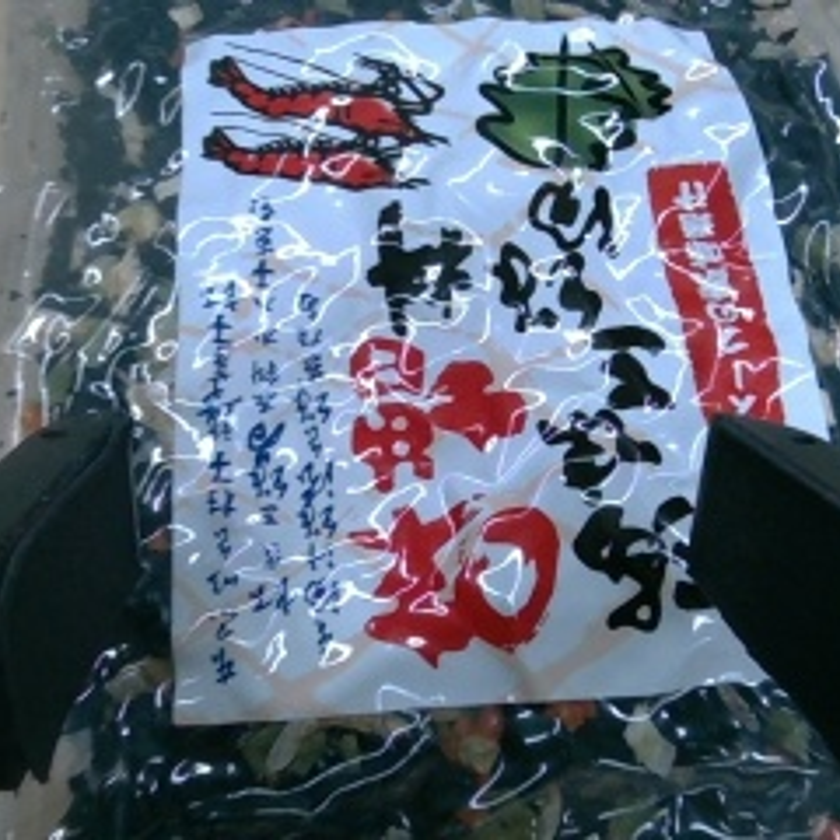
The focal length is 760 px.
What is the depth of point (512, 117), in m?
0.133
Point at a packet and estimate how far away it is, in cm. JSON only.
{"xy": [421, 243], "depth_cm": 12.4}
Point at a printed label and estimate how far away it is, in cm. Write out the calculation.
Position in the image: (484, 288)
Edges: (179, 377), (805, 359)
Size in the image = √((805 − 179)² + (377 − 359)²) = 626 px
Real size ≈ 9.8 cm
Distance from the camera = focal length × real size / size in the image = 760 × 9.8 / 626 = 11.9 cm
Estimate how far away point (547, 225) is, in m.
0.125
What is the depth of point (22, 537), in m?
0.067
